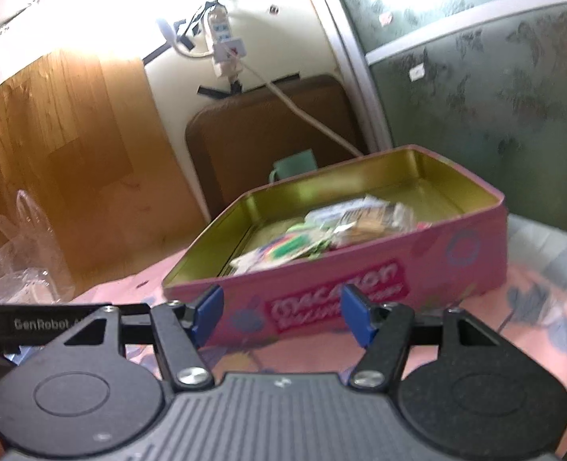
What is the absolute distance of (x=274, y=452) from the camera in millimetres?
38

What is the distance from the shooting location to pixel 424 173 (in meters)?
0.424

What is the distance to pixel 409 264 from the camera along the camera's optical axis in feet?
0.643

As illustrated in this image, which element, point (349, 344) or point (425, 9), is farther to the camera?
point (425, 9)

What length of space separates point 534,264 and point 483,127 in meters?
0.255

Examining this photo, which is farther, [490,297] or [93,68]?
[93,68]

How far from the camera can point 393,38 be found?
0.432 metres

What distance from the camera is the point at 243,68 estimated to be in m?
0.564

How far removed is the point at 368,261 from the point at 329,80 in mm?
549

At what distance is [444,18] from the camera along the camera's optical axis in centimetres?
30.8

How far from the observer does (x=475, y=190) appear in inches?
9.09

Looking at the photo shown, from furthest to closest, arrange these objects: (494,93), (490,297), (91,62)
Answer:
(91,62) → (494,93) → (490,297)

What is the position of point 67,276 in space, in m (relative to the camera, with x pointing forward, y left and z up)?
(0.548, 0.497, -0.110)

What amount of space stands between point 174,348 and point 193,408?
0.024 meters

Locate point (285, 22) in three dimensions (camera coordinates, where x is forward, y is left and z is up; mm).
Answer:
(565, -7, 478)

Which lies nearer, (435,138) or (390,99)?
(435,138)

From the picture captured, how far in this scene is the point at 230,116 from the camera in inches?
22.09

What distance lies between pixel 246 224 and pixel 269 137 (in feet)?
0.659

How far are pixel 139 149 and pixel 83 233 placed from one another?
227 mm

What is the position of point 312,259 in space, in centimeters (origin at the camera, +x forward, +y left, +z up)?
(20.6, -2.0, -2.0)

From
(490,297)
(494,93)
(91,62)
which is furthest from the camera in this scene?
(91,62)

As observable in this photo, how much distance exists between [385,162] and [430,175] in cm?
9.3

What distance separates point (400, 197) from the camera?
0.445m
